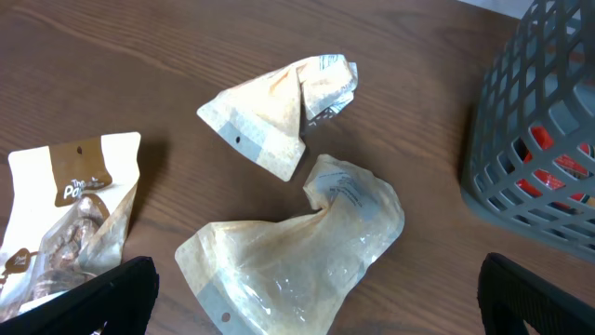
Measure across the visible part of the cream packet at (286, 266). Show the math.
Actual size ≈ 21.1 cm
Endpoints: (208, 314), (397, 199)
Apparent size = √((397 - 208)² + (314 - 199)²) = 221 px
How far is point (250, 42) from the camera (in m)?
0.438
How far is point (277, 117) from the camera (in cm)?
33.0
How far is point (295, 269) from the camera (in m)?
0.264
